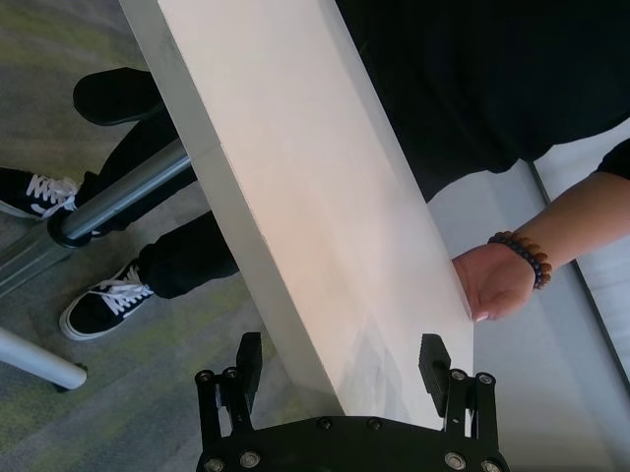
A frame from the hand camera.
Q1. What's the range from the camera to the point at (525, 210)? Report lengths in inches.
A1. Roughly 48.6 in from the viewpoint.

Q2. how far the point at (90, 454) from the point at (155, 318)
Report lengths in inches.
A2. Looks like 13.4 in.

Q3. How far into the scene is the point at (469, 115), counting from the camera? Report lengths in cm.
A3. Looks like 49.2 cm.

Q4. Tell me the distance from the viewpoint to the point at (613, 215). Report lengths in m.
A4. It's about 0.448 m away.

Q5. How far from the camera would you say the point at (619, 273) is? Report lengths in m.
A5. The point at (619, 273) sits about 1.148 m away.

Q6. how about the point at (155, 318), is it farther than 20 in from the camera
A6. Yes

